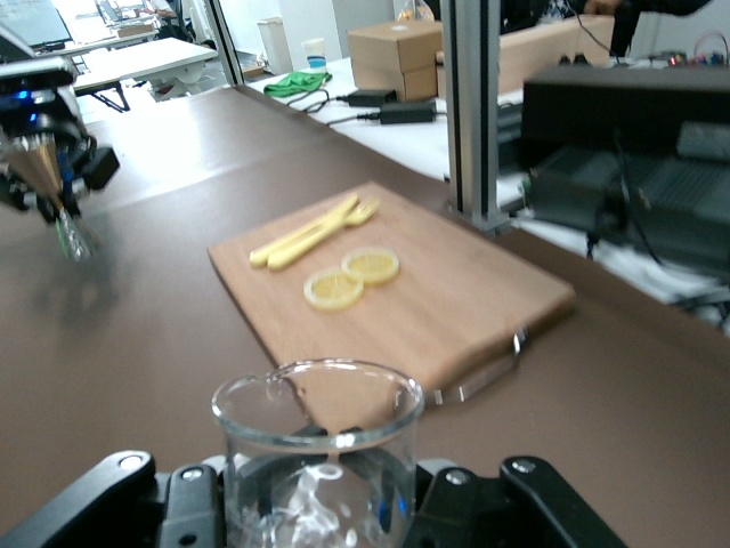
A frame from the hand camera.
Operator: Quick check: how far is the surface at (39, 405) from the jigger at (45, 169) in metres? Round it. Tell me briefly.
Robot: approx 0.22m
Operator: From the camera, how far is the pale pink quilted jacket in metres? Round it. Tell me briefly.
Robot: I can't answer that: there isn't a pale pink quilted jacket in the photo.
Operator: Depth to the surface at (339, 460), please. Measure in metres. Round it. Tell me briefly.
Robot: It's 0.10m away.
